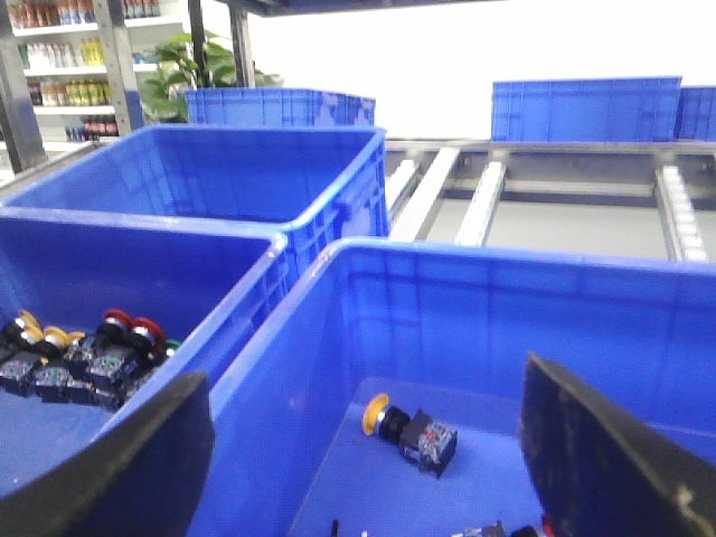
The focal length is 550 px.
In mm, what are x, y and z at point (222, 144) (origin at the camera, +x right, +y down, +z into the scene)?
(-215, -179, 892)

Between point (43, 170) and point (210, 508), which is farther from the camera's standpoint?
point (43, 170)

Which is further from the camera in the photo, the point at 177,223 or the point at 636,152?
the point at 636,152

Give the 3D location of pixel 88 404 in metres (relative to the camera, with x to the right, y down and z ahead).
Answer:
(-0.284, 0.159, 0.592)

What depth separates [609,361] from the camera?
471 mm

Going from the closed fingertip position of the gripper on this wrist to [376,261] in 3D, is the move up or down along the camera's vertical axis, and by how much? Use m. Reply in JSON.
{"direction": "up", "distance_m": 0.027}

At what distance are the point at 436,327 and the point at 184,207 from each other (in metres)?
0.623

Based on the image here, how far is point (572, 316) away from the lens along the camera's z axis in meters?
0.461

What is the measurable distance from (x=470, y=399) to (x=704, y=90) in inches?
55.93

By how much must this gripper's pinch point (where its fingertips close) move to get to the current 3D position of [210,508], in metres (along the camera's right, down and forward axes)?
(-0.089, 0.119, 0.216)

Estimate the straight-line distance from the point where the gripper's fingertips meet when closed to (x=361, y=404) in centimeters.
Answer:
43.9

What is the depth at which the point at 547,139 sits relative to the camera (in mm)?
1425

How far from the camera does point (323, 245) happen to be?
1.985 ft

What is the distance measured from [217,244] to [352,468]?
25.1cm

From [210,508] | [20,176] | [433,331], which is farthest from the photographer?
[20,176]

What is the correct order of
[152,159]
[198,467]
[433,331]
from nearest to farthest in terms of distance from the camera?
[198,467]
[433,331]
[152,159]

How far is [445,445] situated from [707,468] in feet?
1.336

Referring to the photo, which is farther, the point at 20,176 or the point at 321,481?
the point at 20,176

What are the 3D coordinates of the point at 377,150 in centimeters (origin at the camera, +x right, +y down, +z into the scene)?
(3.1, -14.3, 74.6)

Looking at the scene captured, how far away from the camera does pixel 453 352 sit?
0.521m

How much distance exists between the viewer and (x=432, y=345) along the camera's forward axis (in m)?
0.525

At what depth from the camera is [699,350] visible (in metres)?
0.439

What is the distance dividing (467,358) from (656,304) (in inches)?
6.54

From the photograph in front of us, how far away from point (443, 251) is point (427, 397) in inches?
6.24

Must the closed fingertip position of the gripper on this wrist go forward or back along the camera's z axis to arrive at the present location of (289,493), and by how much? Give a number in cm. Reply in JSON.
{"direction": "forward", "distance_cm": 31.4}

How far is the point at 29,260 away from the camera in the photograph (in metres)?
0.667

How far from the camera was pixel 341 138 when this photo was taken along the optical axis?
32.06 inches
